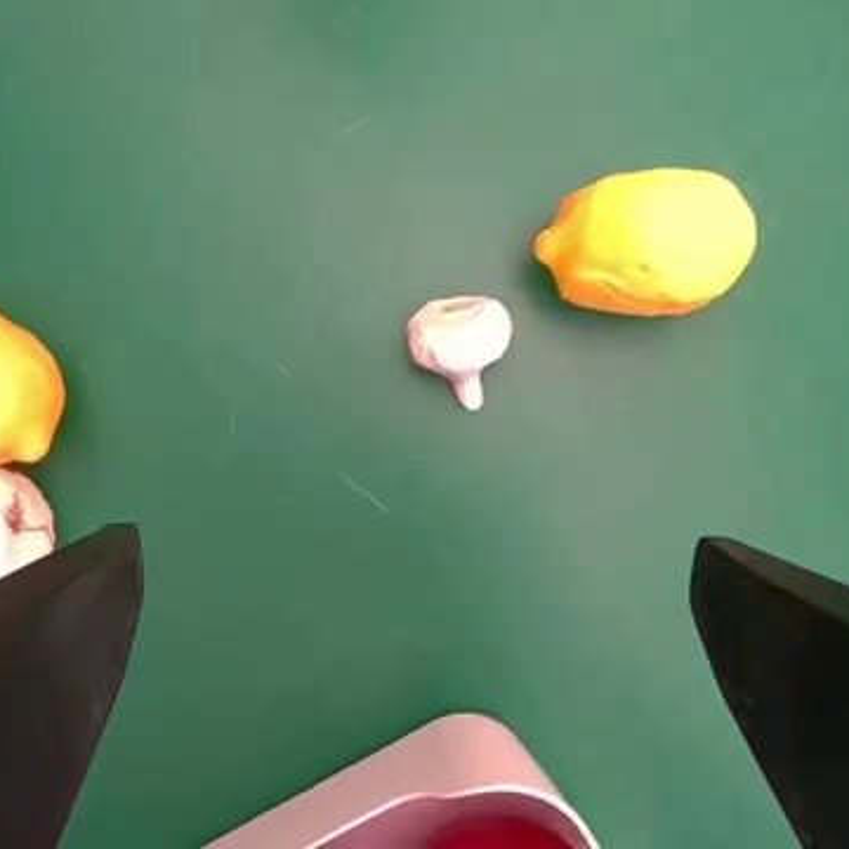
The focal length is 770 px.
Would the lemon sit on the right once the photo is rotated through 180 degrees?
No.
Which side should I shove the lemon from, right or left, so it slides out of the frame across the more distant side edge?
Right.
